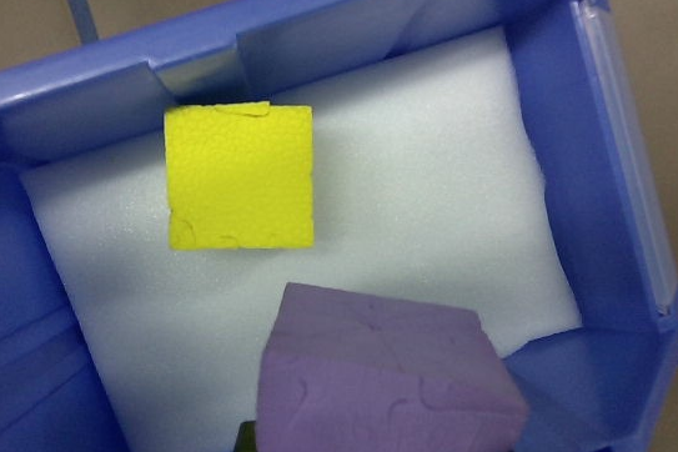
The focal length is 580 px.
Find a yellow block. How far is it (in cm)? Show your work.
Location: (240, 175)
Opposite edges: (167, 176), (313, 174)
Size in pixels = sqrt((313 - 167)**2 + (176 - 174)**2) = 146 px
Physical size ~ 6.0 cm
Distance = focal length * physical size / size in pixels = 580 * 6.0 / 146 = 23.8 cm
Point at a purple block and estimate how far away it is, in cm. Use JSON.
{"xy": [386, 423], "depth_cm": 12.6}
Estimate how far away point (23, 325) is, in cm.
25.3
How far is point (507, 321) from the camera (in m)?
0.317
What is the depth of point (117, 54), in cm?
18.7
